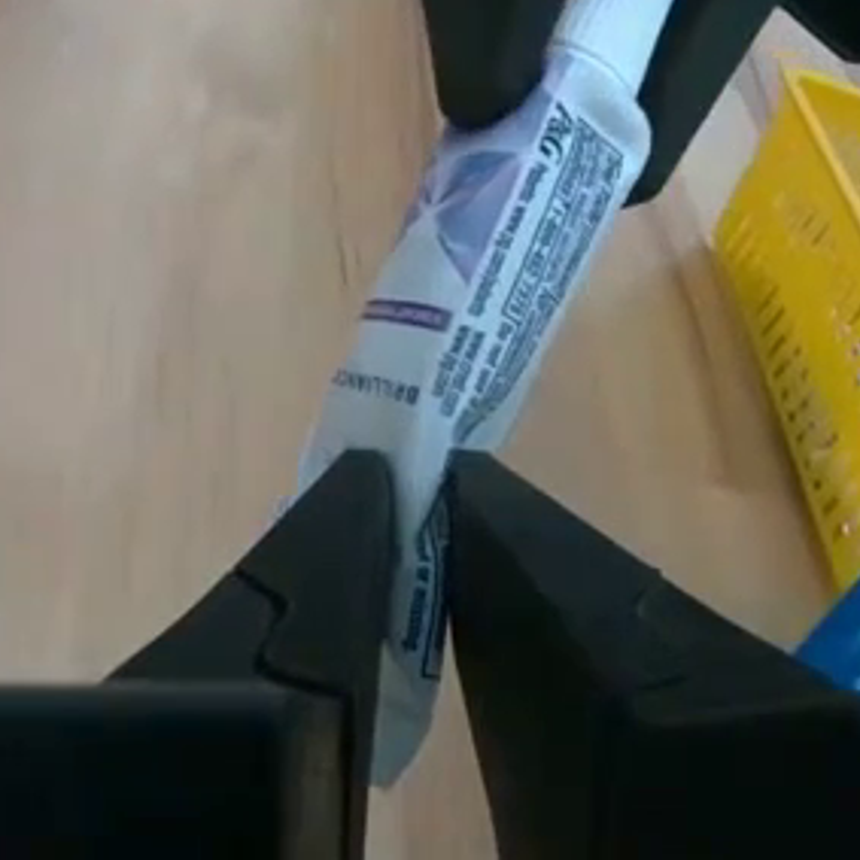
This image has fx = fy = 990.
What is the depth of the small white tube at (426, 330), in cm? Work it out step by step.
Actual size: about 2.0 cm
Endpoints: (365, 307), (535, 372)
Apparent size = sqrt((535 - 365)^2 + (372 - 307)^2) = 182 px
Depth = focal length * actual size / apparent size = 990 * 2.0 / 182 = 10.9 cm
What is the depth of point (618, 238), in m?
0.301
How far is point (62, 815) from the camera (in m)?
0.034
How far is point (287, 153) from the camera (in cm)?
27.3
